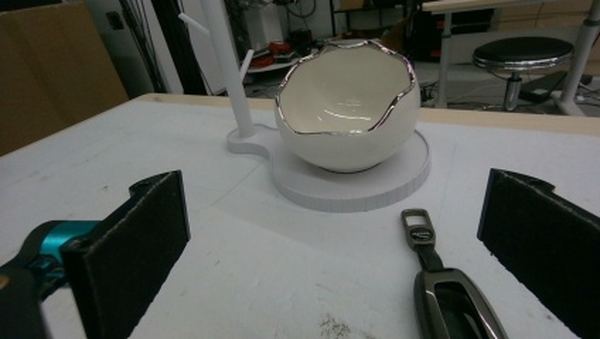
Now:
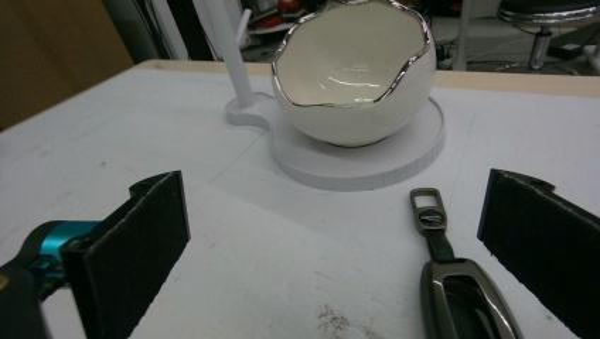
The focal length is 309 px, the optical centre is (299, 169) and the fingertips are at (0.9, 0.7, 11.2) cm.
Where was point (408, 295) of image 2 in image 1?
[403, 304]
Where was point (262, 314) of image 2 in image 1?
[267, 323]
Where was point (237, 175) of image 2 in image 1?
[238, 199]
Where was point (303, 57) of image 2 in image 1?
[302, 92]
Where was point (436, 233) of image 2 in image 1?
[426, 247]
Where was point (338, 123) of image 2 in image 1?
[336, 149]
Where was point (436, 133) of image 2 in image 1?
[422, 161]
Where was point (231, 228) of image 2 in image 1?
[234, 246]
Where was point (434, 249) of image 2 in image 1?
[425, 261]
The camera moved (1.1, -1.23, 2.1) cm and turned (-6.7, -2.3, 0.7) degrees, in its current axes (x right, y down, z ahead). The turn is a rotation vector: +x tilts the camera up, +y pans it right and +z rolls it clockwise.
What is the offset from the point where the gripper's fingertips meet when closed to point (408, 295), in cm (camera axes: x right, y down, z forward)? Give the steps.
Match in image 1: (403, 304)
Lens distortion: small
With the camera's turn undone = (403, 304) rotated by (6.7, 2.3, -0.7) degrees = (414, 263)
Shift in y = 263 − 295 = -32 px
Pixels from centre = 263 − 169 = 94 px
Depth = (focal length × move down − pixels from centre × move ahead) / shift = (309 × (-1.23) − 94 × 2.1) / (-32) = (-380.07 − 197.4) / (-32) = -577.47 / (-32) = 18.0 cm
Right of the camera ≈ 6.4 cm
Down from the camera ≈ 7.5 cm
From the fingertips = (right, down, depth) − fingertips = (6.4, 7.5, 18.0) − (0.9, 0.7, 11.2) = (5.5, 6.8, 6.8) cm
Is that point where the fingertips would close? no
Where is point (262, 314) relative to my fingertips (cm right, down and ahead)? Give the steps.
Match in image 1: (267, 323)
Lens distortion: small
With the camera's turn undone = (267, 323) rotated by (6.7, 2.3, -0.7) degrees = (282, 280)
Shift in y = 280 − 314 = -34 px
Pixels from centre = 280 − 169 = 111 px
Depth = (focal length × move down − pixels from centre × move ahead) / shift = (309 × (-1.23) − 111 × 2.1) / (-34) = (-380.07 − 233.1) / (-34) = -613.17 / (-34) = 18.0 cm
Right of the camera = (x − centre x) × depth / focal length = (262 − 299) × 18.0 / 309 = -2.2 cm
Down from the camera = (y − centre y) × depth / focal length = (314 − 169) × 18.0 / 309 = 8.4 cm
From the fingertips = (right, down, depth) − fingertips = (-2.2, 8.4, 18.0) − (0.9, 0.7, 11.2) = (-3.1, 7.7, 6.8) cm
Is that point where the fingertips would close? no
